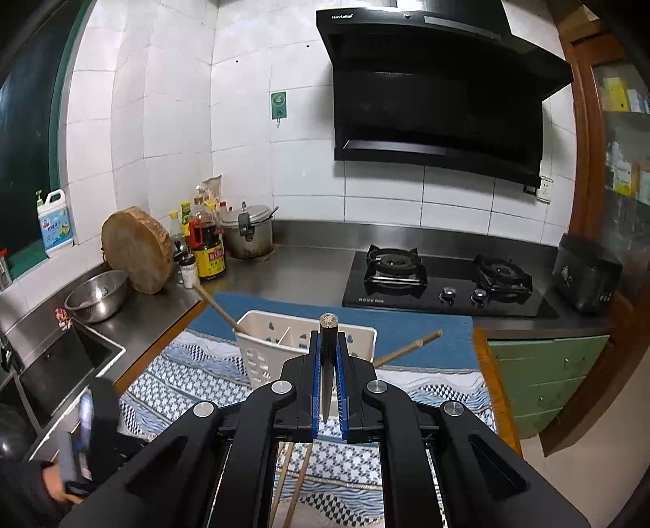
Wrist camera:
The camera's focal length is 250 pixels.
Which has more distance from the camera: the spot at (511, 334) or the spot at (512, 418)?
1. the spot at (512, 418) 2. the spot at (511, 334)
2
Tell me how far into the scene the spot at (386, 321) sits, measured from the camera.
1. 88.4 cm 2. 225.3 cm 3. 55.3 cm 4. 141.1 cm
3
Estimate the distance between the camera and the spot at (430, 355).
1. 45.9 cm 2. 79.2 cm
1
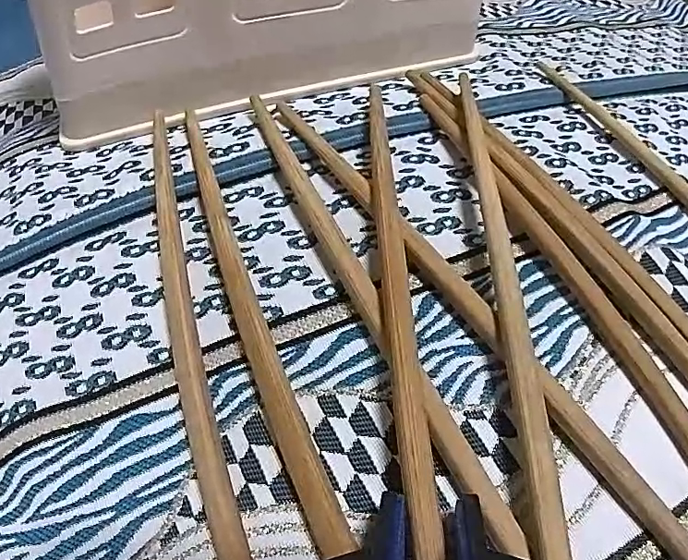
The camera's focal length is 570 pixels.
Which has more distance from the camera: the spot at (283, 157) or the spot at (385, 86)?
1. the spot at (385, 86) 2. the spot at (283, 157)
1
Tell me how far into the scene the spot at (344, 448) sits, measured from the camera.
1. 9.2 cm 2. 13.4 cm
2
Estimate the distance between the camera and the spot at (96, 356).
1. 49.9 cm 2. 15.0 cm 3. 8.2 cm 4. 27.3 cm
2
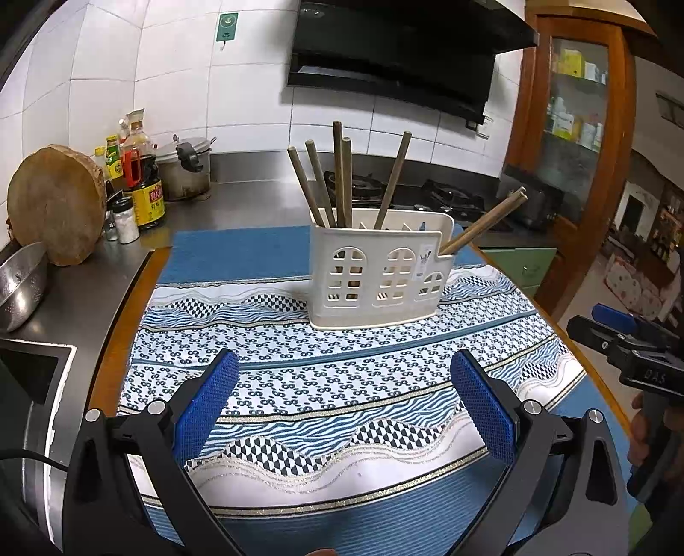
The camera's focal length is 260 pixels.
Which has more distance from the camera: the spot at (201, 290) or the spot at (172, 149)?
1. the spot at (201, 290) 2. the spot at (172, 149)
2
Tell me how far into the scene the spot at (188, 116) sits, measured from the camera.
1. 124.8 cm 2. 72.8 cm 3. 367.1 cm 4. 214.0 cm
2
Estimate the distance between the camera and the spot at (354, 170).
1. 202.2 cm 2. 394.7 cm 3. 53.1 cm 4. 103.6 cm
4
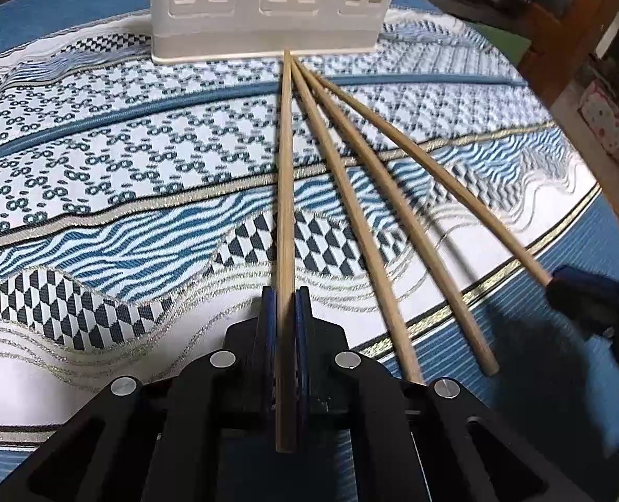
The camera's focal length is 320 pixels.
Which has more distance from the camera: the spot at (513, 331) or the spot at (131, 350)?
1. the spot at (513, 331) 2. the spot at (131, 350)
1
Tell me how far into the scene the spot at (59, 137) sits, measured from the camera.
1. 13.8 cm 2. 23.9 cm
1
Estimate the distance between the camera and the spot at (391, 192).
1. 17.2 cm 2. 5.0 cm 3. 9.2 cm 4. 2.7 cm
1
